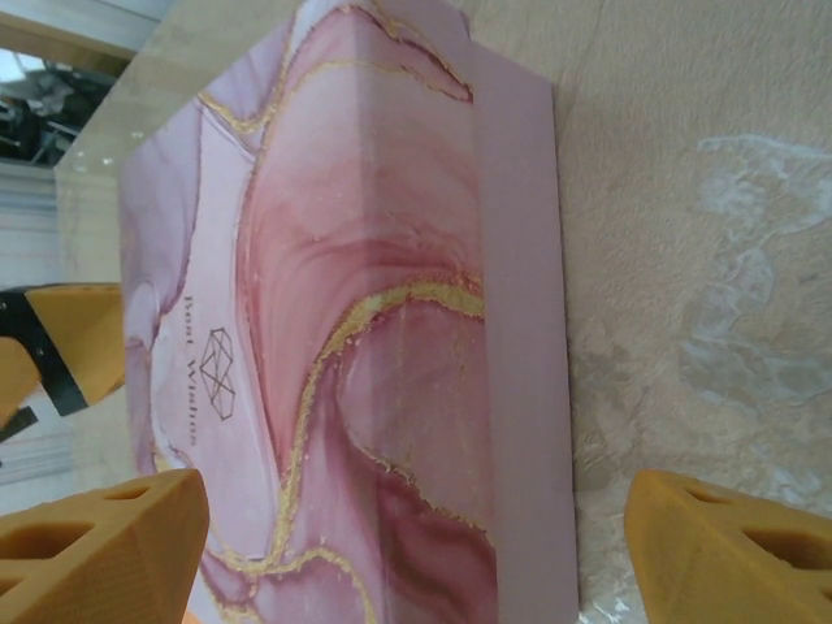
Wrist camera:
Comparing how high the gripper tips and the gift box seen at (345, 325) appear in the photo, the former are lower.
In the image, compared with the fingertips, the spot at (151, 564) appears lower.
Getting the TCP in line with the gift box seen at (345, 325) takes 14mm to the left and 27mm up.
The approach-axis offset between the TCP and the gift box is 15mm.
